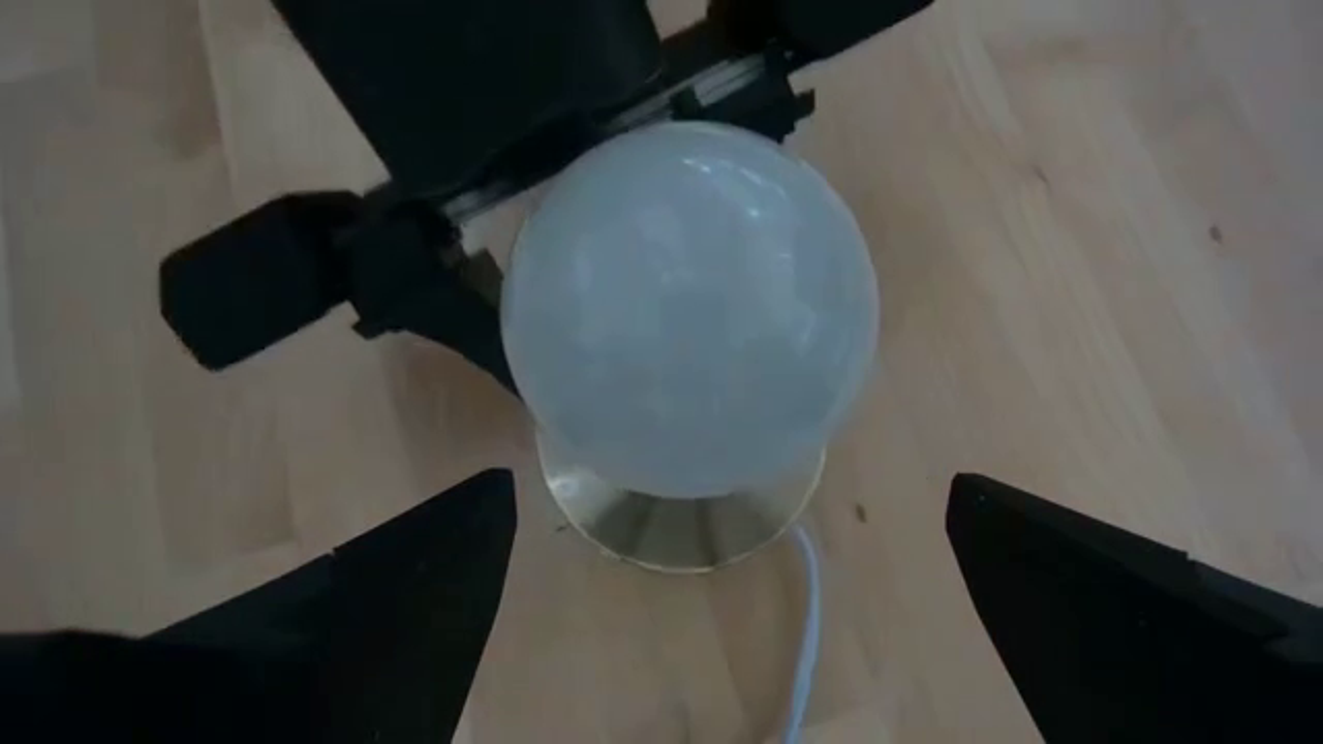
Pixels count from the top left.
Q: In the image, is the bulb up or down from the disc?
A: Up.
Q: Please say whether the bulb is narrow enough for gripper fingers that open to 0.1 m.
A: Yep.
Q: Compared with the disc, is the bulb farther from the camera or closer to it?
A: Closer.
